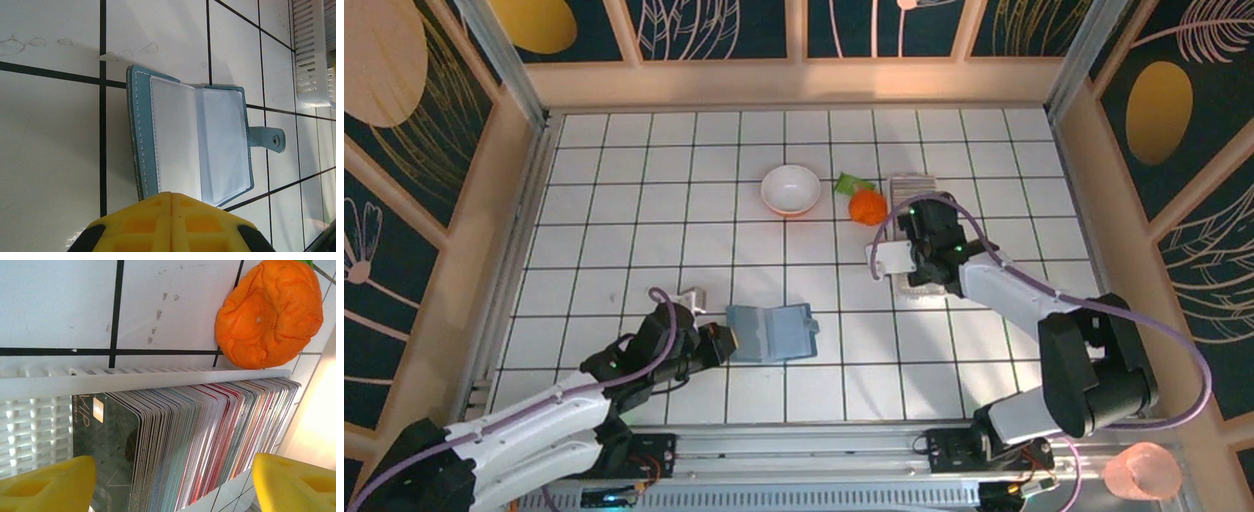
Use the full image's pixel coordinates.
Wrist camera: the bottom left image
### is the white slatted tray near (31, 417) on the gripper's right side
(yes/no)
No

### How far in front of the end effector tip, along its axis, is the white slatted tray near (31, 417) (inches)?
0.9 inches

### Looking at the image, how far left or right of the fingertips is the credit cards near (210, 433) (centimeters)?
Right by 2.2 centimeters

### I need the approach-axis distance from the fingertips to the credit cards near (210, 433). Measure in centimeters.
2.8 centimeters

